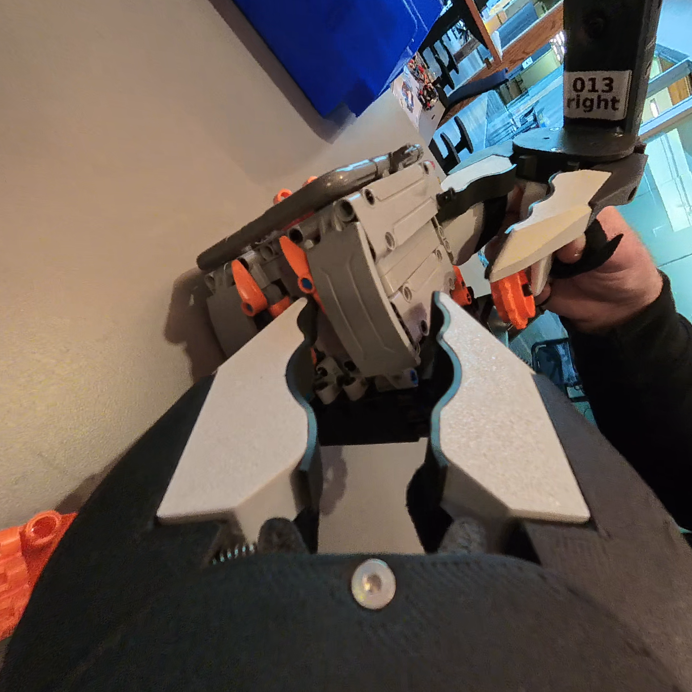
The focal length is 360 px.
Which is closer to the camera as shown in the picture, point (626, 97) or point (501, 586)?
point (501, 586)

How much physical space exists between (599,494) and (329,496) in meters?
0.146

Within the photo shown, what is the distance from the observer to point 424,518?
0.733 feet

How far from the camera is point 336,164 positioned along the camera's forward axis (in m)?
0.302

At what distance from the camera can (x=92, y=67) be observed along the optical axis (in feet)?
0.566

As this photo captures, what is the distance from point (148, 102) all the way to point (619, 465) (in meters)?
0.243

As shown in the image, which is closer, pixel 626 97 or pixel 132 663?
pixel 132 663

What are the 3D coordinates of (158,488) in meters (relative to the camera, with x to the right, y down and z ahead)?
(-0.033, 0.026, 0.070)

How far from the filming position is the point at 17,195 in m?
0.136

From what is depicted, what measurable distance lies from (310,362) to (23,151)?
13.7 centimetres

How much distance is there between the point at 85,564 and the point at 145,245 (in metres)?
0.137

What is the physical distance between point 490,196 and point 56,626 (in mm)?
246

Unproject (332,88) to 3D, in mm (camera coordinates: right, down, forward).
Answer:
(-9, -209, 288)

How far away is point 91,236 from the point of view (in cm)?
14.9

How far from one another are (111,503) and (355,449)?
0.154 m

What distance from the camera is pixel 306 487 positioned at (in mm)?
74

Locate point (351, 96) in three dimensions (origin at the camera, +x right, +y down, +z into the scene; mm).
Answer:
(7, -203, 286)

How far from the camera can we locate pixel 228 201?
8.05 inches

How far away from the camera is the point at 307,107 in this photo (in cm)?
29.8

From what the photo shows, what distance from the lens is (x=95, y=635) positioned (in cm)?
5.2
